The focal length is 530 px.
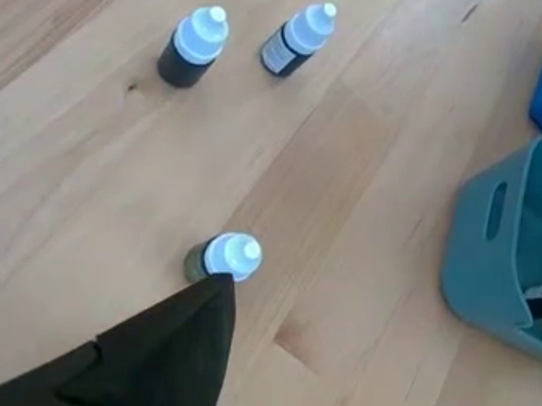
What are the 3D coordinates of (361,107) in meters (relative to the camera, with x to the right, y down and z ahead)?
(0.049, -0.051, 0.281)

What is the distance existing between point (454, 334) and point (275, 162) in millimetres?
134

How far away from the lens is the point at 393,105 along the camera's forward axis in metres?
0.292

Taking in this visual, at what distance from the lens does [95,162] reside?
0.216 m

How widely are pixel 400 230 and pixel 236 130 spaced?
100mm

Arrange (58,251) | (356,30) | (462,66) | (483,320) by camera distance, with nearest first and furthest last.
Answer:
(58,251), (483,320), (356,30), (462,66)

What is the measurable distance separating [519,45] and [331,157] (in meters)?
0.197

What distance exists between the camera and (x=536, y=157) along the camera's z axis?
0.269m

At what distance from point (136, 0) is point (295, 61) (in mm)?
72

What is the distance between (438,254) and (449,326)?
0.039 metres

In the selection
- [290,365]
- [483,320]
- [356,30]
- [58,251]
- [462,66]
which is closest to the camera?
[58,251]

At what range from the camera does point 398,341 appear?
25.9cm

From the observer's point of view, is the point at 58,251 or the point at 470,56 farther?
the point at 470,56

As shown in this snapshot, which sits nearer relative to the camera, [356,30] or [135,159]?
[135,159]

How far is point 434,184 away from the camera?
0.293 meters

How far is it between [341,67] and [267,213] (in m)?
0.093

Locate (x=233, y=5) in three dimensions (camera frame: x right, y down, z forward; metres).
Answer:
(-0.017, -0.094, 0.259)

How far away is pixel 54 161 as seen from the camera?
0.209 m

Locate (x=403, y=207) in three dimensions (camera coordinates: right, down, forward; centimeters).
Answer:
(7.1, 0.2, 27.9)

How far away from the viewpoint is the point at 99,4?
9.08 inches

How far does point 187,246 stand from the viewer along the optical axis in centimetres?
22.4

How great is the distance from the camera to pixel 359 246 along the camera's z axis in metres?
0.261

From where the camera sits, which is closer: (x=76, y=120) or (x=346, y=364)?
(x=76, y=120)
